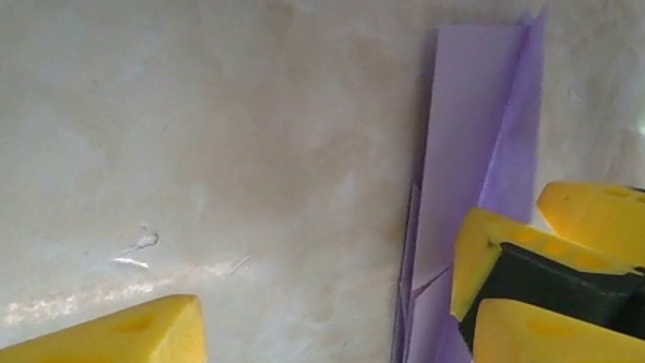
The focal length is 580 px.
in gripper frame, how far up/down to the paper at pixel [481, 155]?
5.3 cm down.
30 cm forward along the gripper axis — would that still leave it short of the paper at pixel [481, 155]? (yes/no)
No.
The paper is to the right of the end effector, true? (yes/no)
Yes.
